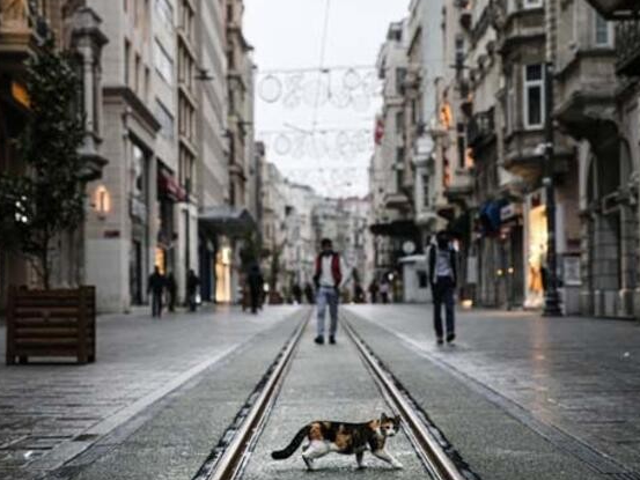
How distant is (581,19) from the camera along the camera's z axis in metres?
33.5

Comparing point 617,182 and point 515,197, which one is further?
point 515,197

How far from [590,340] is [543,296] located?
21906mm

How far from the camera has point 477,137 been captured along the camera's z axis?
180 ft

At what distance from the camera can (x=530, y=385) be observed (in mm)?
12212

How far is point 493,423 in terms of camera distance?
904cm

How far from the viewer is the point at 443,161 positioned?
231ft

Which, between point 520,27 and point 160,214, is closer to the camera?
point 520,27

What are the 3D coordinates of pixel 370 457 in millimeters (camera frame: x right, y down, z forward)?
(273, 1169, 7243)

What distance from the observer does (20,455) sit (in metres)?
7.70

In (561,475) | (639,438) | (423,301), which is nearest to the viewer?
(561,475)

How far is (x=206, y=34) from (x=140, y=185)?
29.0 m

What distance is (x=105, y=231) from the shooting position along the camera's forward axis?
46222 millimetres

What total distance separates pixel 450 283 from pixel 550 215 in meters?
18.2

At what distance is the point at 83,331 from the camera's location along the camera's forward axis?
16.0 metres

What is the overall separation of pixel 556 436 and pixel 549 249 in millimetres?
28149

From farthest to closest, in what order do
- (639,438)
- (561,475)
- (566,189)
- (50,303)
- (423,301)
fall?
(423,301), (566,189), (50,303), (639,438), (561,475)

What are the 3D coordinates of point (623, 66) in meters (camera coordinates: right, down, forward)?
(6.01, -3.44, 26.68)

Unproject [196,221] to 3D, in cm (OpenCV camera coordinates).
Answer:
(-671, -100, 7288)

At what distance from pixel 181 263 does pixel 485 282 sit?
16711mm

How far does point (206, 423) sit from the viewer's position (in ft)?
30.1

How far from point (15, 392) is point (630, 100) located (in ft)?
70.7
